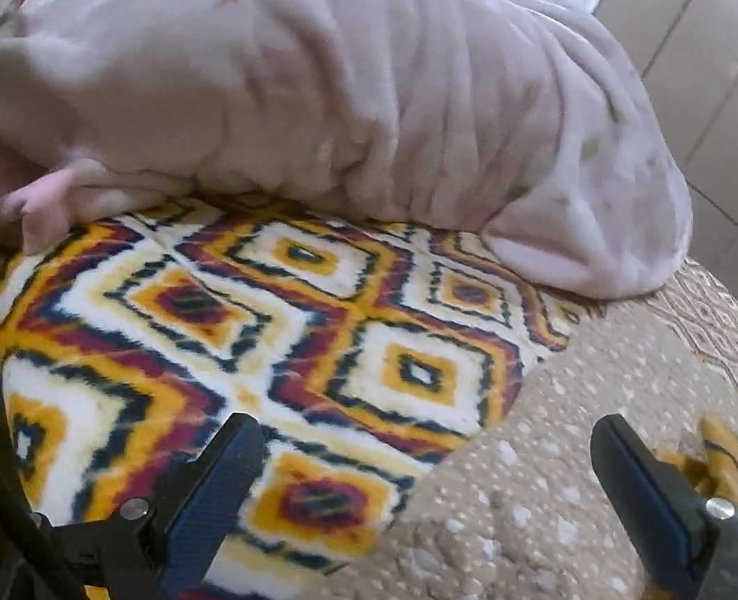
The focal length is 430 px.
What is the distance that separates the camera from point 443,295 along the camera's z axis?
0.35m

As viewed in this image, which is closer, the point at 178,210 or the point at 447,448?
the point at 447,448

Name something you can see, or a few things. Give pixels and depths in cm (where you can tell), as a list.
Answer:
- diamond-patterned blanket [268,332]: 24.1 cm
- sweater [730,469]
- pink rumpled duvet [309,96]: 25.2 cm

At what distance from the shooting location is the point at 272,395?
0.21 m

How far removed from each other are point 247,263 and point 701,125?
223.1cm

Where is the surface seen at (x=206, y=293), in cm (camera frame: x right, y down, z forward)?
(-9.6, -0.4, 23.7)

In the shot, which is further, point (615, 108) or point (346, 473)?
point (615, 108)

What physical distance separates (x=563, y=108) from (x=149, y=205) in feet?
1.21

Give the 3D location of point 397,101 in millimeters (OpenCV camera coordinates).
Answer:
(18, -150, 297)

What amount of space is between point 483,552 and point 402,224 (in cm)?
32.1

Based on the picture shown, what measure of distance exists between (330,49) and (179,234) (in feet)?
0.52

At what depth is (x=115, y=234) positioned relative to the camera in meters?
0.23

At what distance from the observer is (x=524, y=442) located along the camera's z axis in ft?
0.79

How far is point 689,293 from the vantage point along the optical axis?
2.712 feet

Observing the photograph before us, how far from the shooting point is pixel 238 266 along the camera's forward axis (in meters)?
0.28

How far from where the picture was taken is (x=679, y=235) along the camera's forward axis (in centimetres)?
57.7

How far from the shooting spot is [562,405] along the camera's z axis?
28.0 centimetres

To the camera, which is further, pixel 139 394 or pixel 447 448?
pixel 447 448
